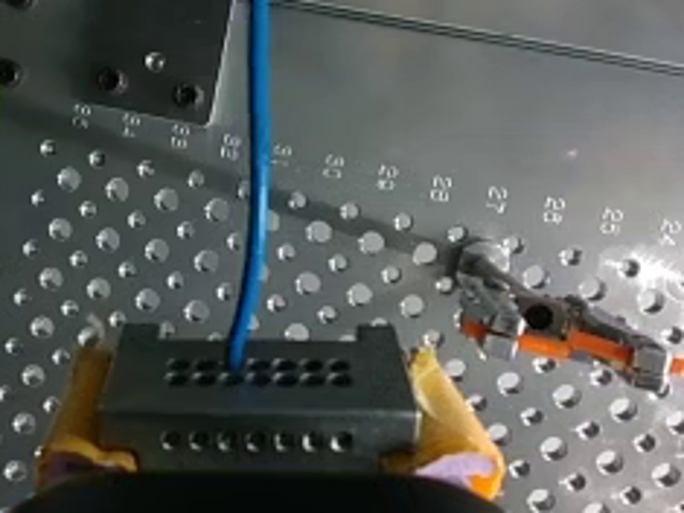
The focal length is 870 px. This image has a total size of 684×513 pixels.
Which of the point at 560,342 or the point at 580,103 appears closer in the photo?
the point at 560,342

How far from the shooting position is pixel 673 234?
32.5cm

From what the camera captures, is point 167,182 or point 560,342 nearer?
point 560,342

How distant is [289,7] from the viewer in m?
0.322

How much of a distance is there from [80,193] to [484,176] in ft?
0.503

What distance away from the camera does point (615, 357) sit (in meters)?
0.170

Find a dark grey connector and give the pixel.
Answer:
(266, 394)

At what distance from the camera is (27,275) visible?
0.336 metres

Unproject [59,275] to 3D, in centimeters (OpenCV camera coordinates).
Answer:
(-11.2, 0.8, 33.8)

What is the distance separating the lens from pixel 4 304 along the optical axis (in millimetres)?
338

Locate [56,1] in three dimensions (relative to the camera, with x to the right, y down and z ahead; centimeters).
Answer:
(-10.9, -9.7, 32.6)

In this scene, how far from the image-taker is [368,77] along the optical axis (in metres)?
0.325

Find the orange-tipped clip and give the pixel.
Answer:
(563,327)

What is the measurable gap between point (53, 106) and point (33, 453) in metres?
0.139

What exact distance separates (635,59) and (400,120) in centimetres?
8.3

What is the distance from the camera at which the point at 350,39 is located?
1.062 ft

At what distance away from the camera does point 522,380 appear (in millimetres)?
333

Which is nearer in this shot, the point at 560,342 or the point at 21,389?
the point at 560,342

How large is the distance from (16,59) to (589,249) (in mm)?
226
